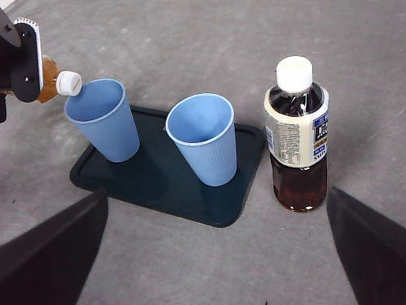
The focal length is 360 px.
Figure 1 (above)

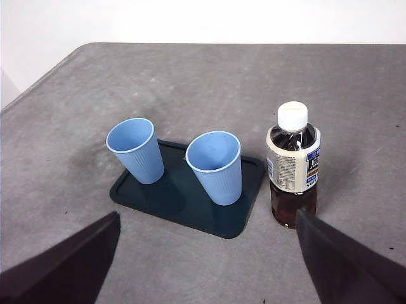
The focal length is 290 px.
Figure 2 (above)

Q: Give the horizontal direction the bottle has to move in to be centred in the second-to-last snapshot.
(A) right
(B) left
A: (B) left
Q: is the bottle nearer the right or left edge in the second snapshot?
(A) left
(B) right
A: (B) right
